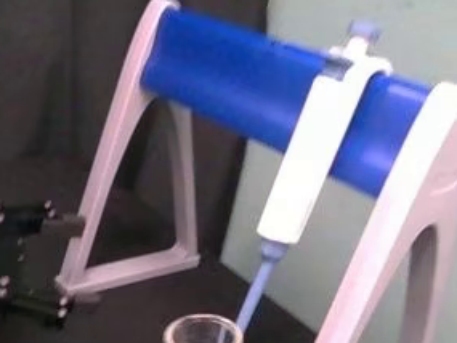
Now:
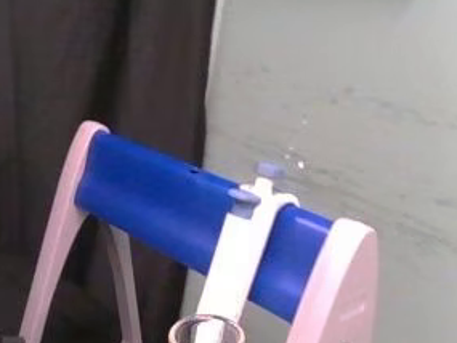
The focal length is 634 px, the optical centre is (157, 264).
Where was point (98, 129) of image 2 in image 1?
[168, 5]
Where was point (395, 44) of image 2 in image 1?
out of view
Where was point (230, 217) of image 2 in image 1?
[319, 78]
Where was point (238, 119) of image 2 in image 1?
[302, 26]
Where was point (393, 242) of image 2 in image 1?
out of view
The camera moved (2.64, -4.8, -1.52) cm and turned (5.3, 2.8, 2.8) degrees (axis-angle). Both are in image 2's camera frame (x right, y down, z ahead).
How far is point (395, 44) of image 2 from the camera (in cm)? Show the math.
In image 1: out of view, so can't triangulate
Estimated depth ≈ 75.0 cm
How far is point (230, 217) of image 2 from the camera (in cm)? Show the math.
In image 1: (319, 78)
Lens distortion: small
Corrected for the turn = (319, 78) rotated by (-5.3, -2.8, -2.8) degrees = (276, 135)
Parallax in y = 135 - 217 = -82 px
Pixels from centre = 135 - 264 = -129 px
Depth = (focal length * move down - pixels from centre * move ahead) / parallax = (634 * (-4.8) - (-129) * (-1.52)) / (-82) = (-3043.2 - 196.08) / (-82) = -3239.28 / (-82) = 39.5 cm
